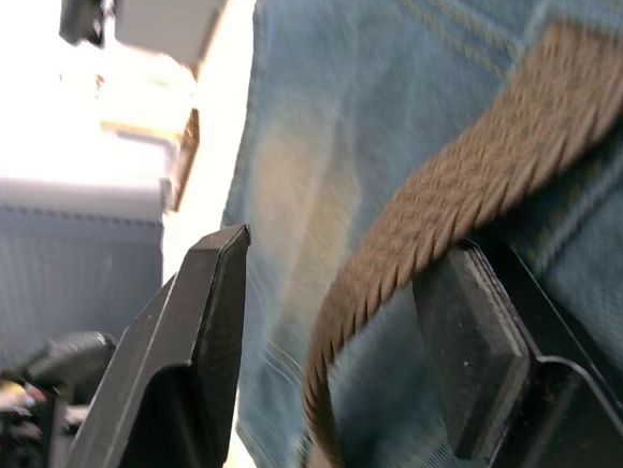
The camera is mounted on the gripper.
[request] Determine whether the braided belt located at column 459, row 208 is located at a distance greater than 3.4 centimeters from the camera.
[reply] Yes
[request] How far off is pixel column 113, row 367 from whoever took this picture?
[reply] 6.4 centimeters
[request] What's the depth of pixel column 312, row 116 in this frame?
[reply] 20.0 centimeters
